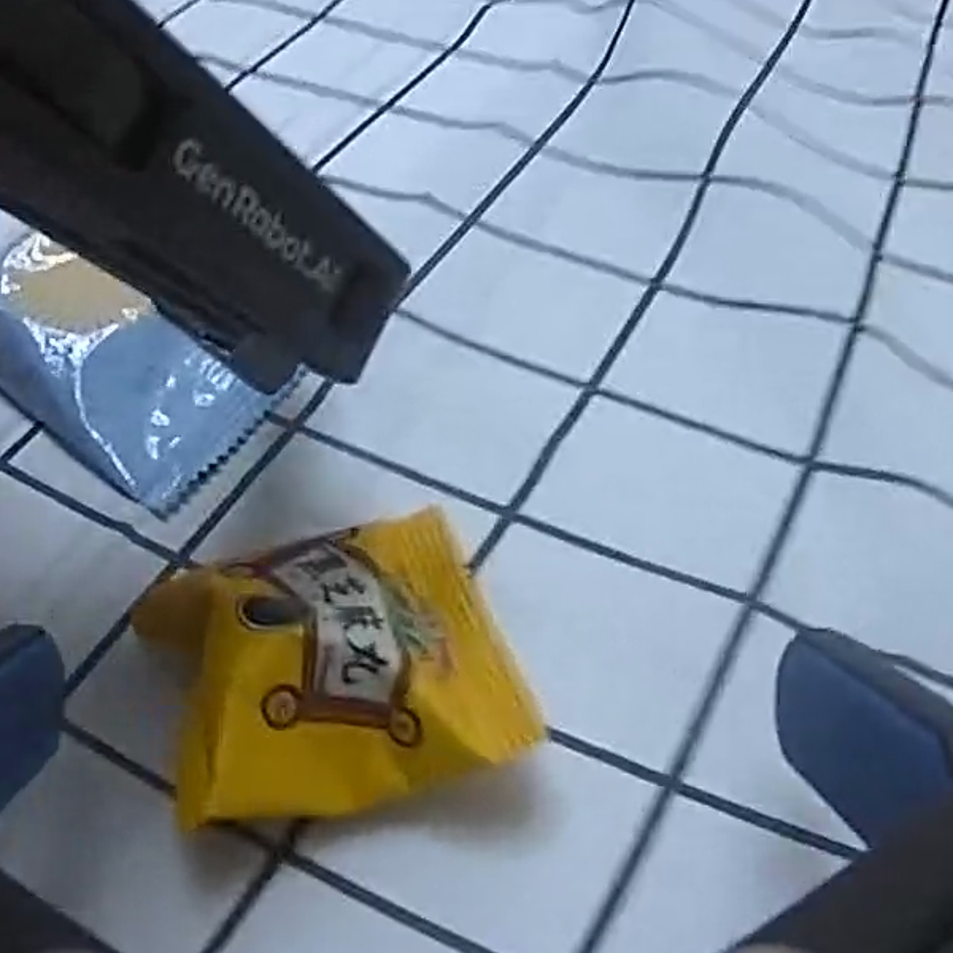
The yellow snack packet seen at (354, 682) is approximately 2 in in width.
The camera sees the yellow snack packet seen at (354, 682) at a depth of 6 in.
